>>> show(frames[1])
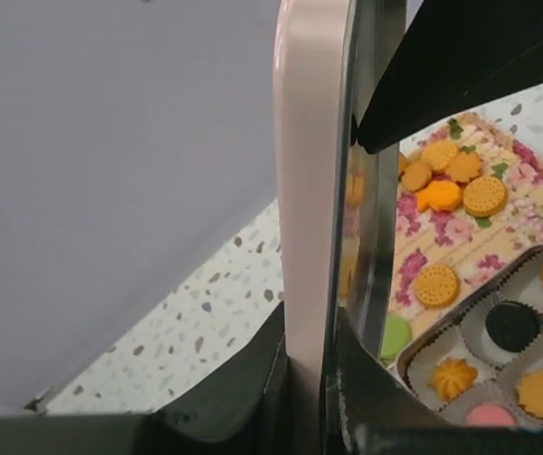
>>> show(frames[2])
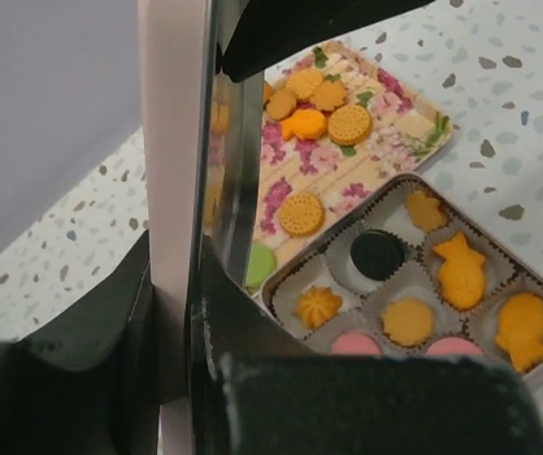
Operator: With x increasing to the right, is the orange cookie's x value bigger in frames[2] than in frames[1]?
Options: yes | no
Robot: no
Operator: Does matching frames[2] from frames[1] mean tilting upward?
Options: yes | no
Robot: no
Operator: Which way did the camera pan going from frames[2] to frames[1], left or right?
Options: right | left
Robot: left
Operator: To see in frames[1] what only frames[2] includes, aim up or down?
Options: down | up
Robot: down
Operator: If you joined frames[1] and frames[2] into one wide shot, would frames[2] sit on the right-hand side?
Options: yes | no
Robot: yes
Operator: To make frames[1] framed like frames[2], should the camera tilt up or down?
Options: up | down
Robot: down
